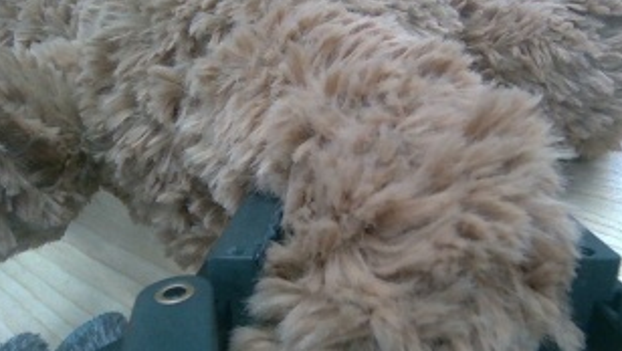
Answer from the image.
**Question:** Check which of point x=154, y=277 and point x=291, y=265 is farther from the camera. Answer in a sentence.
**Answer:** Point x=154, y=277 is further.

**Question:** Which is the far one, point x=338, y=218 or point x=612, y=132? Answer in a sentence.
**Answer:** That's point x=612, y=132.

**Question:** Please determine how far apart point x=291, y=265 and point x=314, y=232 are. Answer in a sentence.
**Answer:** That's roughly 0.006 m.

**Question:** How far is point x=314, y=232 from me, looking through this camera? Tell me briefly.
**Answer:** Depth: 0.069 m.

**Question:** Give me the range from the camera to point x=297, y=160. Tell me briefly.
**Answer:** Looks like 0.076 m.

**Question:** Along the viewing direction, how far away is point x=295, y=289? Answer in a sentence.
**Answer:** It's roughly 0.067 m from the lens.

**Question:** I'd like to know the distance between point x=295, y=289 and point x=338, y=218. Answer in a sentence.
**Answer:** They're about 0.013 m apart.

**Question:** Estimate how far point x=154, y=277 lies from point x=297, y=160 in the physical scene. Tell me briefly.
**Answer:** About 0.151 m apart.

